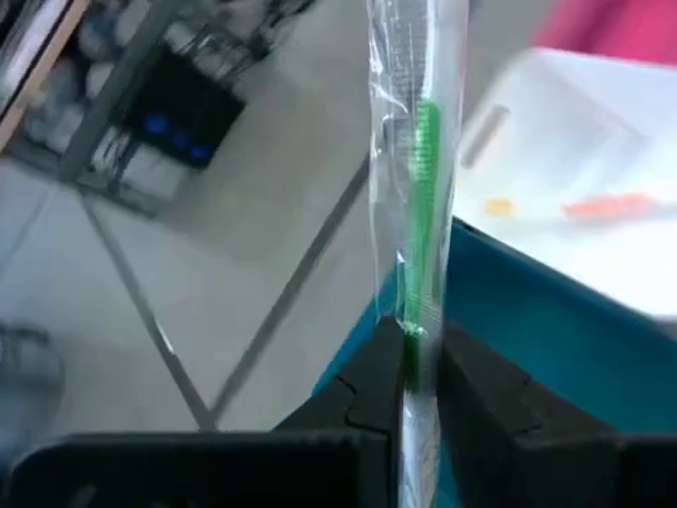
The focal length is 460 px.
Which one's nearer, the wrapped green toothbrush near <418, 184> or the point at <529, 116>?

wrapped green toothbrush near <418, 184>

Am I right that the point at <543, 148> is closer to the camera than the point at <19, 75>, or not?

Yep

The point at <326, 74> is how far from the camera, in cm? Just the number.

225.7

